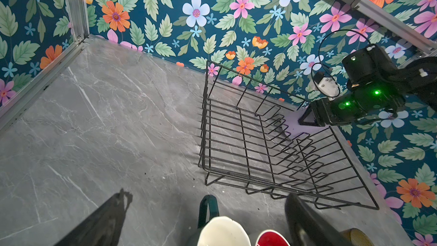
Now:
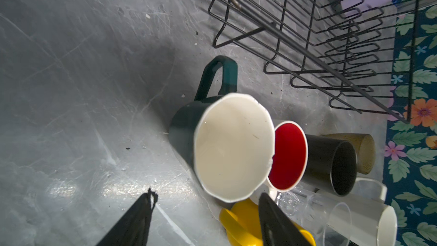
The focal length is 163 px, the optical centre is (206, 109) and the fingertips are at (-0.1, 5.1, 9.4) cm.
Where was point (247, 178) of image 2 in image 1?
out of view
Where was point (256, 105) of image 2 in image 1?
[232, 222]
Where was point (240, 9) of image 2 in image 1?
[211, 170]
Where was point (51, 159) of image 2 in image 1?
out of view
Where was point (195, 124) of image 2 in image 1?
out of view
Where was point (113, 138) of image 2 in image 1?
out of view
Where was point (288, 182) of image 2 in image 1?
out of view
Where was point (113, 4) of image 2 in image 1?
[145, 176]
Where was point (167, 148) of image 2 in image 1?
out of view
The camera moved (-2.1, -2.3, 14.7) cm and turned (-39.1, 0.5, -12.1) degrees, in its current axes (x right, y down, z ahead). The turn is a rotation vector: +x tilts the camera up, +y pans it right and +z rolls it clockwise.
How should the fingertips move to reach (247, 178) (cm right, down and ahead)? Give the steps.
Same point in image 1: out of view, so can't triangulate
Depth ~ 15.1 cm
Right of the camera ~ 3.8 cm
Down from the camera ~ 5.9 cm
Offset = (right, down, depth) - fingertips = (3.8, 5.9, 15.1) - (-0.1, 5.1, 9.4) = (3.9, 0.8, 5.7) cm
Would closing now pinch that exact spot? no
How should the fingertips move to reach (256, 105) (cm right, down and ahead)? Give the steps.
Same point in image 1: (232, 222)
Lens distortion: small, but non-square pixels can throw off triangulation
Depth ~ 14.2 cm
Right of the camera = (x - centre x) * depth / focal length = (256 - 206) * 14.2 / 163 = 4.4 cm
Down from the camera = (y - centre y) * depth / focal length = (105 - 109) * 14.2 / 163 = -0.3 cm
Offset = (right, down, depth) - fingertips = (4.4, -0.3, 14.2) - (-0.1, 5.1, 9.4) = (4.5, -5.4, 4.8) cm
Would closing now pinch that exact spot? no
